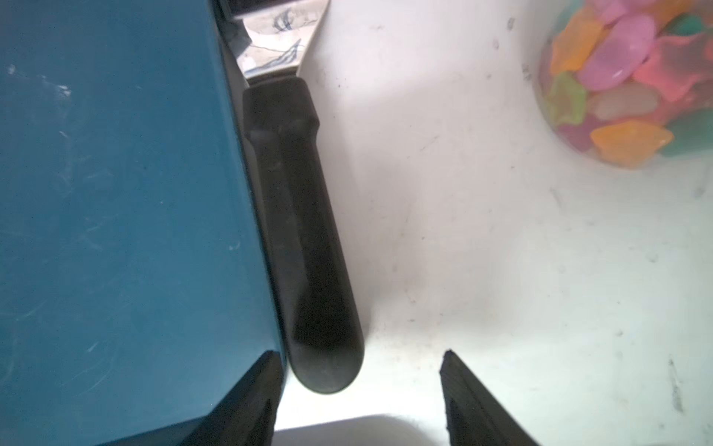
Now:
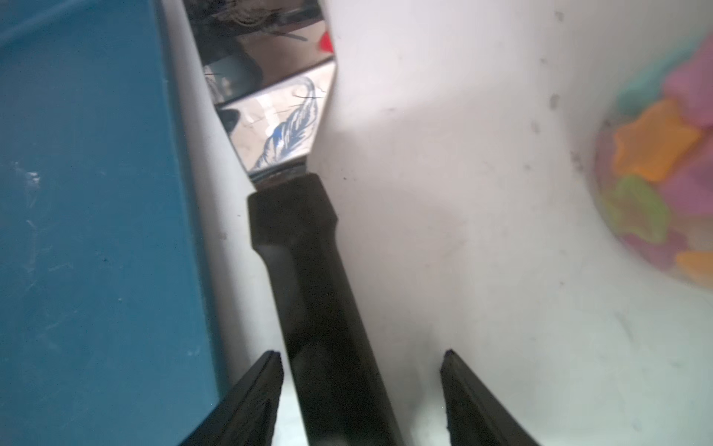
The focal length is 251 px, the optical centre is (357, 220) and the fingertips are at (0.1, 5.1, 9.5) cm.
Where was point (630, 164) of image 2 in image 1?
[560, 62]
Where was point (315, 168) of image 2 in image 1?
[309, 76]
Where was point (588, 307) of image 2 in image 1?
[530, 185]
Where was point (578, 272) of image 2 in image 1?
[524, 158]
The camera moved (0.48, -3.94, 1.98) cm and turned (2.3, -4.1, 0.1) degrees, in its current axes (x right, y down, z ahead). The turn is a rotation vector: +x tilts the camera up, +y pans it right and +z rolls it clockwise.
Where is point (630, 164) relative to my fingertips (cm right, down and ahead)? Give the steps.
In image 1: (560, 62)
Lens distortion: small, but non-square pixels can throw off triangulation
Depth by eye ≈ 8.3 cm
Right of the camera ≈ 9.1 cm
Down from the camera ≈ -1.7 cm
Offset = (right, down, depth) - fingertips = (9.1, -1.7, 8.3) - (0.1, 5.1, 9.5) = (9.0, -6.8, -1.2) cm
Between the fingers? no
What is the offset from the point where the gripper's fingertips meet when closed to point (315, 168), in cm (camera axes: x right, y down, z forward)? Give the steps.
In image 1: (309, 76)
Lens distortion: small, but non-square pixels can throw off triangulation
Depth by eye ≈ 10.7 cm
Right of the camera = (x - centre x) · depth / focal length = (315 - 357) · 10.7 / 251 = -1.8 cm
Down from the camera = (y - centre y) · depth / focal length = (168 - 220) · 10.7 / 251 = -2.2 cm
Offset = (right, down, depth) - fingertips = (-1.8, -2.2, 10.7) - (0.1, 5.1, 9.5) = (-1.9, -7.3, 1.2) cm
Between the fingers? no
